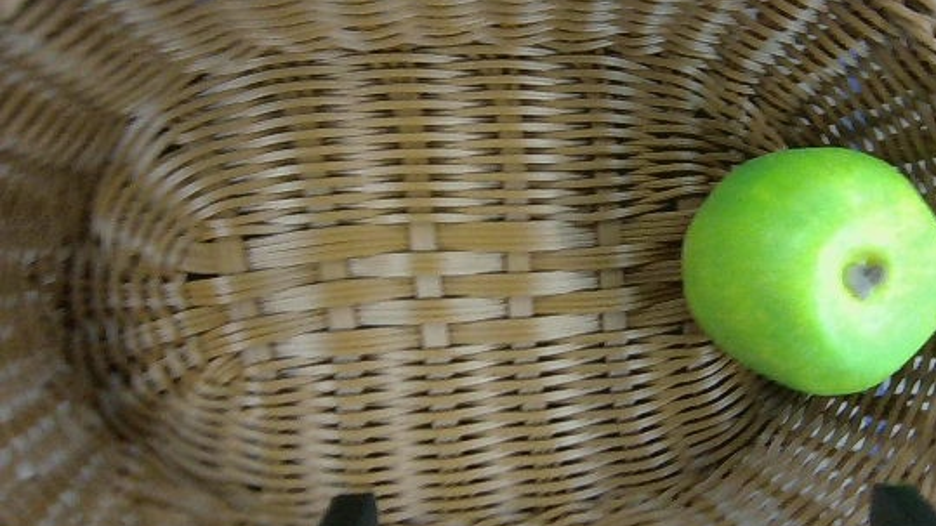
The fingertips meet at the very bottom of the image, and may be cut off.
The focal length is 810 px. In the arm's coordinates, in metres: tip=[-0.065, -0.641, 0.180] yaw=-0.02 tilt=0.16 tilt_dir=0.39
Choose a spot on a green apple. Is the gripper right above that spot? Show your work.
Green apple: at (817, 250)
Where the gripper would land: (546, 367)
Offset right in the picture ≈ 0.076 m
Offset up in the picture ≈ 0.043 m
Picture right, in the arm's axes = (cos(yaw), sin(yaw)) = (cos(-0.02), sin(-0.02)) = (1.000, -0.020)
Picture up, in the arm's axes = (-sin(yaw), cos(yaw)) = (0.020, 1.000)
Move = offset right * picture right + offset up * picture up = 0.076 * (1.000, -0.020) + 0.043 * (0.020, 1.000) = (0.077, 0.041) m
Target = tip + move = (-0.065, -0.641) + (0.077, 0.041) = (0.012, -0.600) m
Length of the move = sqrt(0.077^2 + 0.041^2) = 0.087 m
Lined up (within 0.02 m)? 0.087 >= 0.02, so no
